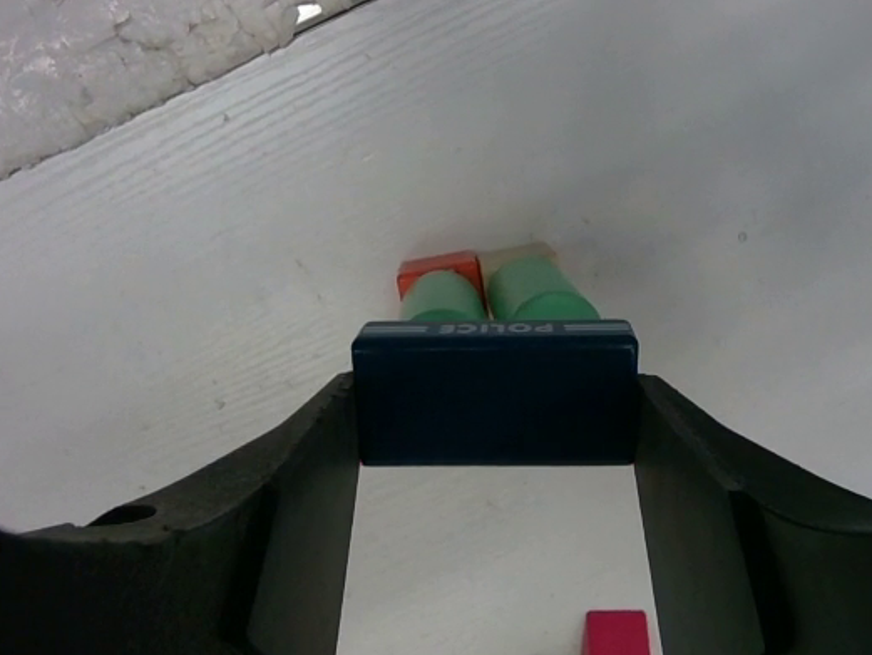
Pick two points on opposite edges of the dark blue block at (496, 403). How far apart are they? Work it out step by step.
Actual size ≈ 3.0 cm
Edges: (496, 322), (496, 463)
Size in pixels = 463 - 322 = 141 px
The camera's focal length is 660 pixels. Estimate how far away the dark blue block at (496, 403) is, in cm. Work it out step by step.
Depth = focal length · actual size / size in pixels = 660 · 3.0 / 141 = 14.0 cm
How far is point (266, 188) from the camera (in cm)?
25.3
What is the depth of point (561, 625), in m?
0.31
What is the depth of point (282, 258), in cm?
26.0
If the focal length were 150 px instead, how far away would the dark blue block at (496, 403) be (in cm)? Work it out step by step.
Depth = focal length · actual size / size in pixels = 150 · 3.0 / 141 = 3.2 cm
